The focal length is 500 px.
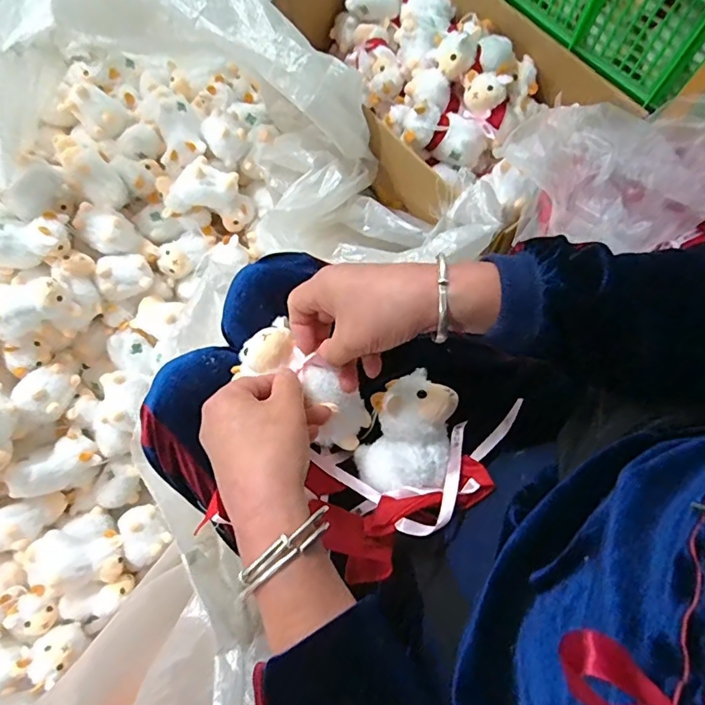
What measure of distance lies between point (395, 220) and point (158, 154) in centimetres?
41.7

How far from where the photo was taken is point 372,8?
0.808 m

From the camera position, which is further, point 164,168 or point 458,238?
point 164,168

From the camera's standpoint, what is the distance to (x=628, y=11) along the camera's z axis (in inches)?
25.32

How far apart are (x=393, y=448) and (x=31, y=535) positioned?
0.627m

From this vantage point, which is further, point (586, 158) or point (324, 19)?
point (324, 19)

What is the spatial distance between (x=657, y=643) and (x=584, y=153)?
0.510 meters

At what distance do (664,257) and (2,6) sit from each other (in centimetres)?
148.3

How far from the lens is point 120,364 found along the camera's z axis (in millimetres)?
788

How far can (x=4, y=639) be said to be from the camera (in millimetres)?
687

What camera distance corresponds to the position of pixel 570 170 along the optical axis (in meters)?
0.556

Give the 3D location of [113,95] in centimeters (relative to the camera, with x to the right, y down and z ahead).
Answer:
(-40.5, -43.5, 83.9)

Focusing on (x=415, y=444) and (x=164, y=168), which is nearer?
(x=415, y=444)

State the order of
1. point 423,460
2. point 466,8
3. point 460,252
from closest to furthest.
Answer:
point 423,460
point 460,252
point 466,8

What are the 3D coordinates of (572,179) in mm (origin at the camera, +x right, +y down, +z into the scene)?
(245, -193, 553)

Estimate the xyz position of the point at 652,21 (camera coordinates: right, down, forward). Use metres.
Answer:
(0.382, -0.420, 0.630)

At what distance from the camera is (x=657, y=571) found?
231 millimetres

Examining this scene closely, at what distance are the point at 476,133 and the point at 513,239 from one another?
0.613 ft

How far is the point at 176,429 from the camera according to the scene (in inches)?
16.37

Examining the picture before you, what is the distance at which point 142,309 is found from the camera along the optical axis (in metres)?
0.772

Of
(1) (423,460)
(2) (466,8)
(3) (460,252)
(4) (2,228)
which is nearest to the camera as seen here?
(1) (423,460)

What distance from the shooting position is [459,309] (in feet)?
1.064

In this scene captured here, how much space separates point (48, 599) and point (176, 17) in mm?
806
